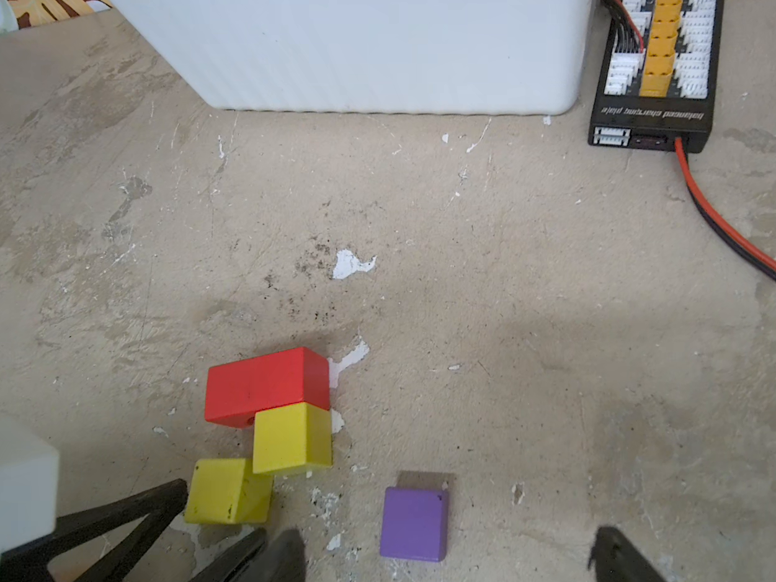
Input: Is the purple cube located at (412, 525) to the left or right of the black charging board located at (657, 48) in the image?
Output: left
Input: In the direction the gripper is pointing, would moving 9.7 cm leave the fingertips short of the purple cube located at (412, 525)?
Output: no
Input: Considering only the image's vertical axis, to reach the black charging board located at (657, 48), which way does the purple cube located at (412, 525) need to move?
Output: up
